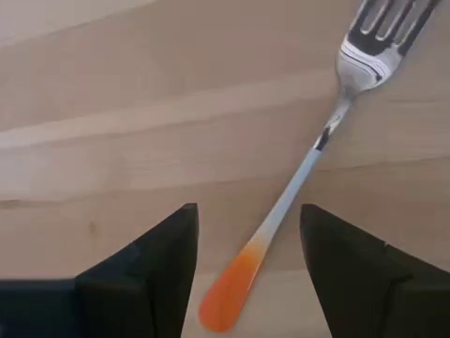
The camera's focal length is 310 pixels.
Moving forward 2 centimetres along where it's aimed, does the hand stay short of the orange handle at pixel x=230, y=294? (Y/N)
Y
